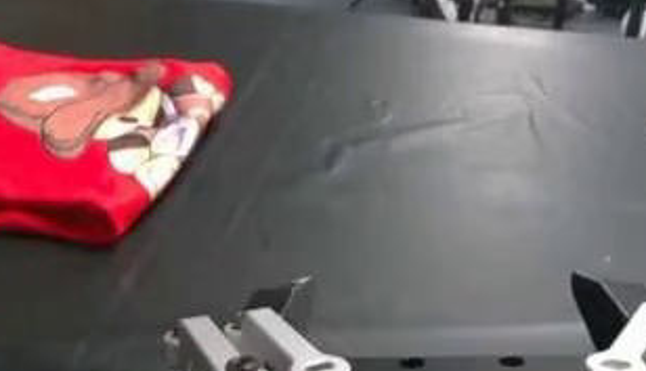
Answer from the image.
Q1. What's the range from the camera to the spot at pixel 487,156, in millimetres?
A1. 513

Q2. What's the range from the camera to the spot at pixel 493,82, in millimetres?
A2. 638

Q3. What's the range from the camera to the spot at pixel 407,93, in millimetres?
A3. 611

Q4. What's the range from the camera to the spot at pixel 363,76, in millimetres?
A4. 642

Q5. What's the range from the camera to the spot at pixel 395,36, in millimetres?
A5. 739

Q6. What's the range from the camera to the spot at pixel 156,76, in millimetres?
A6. 522

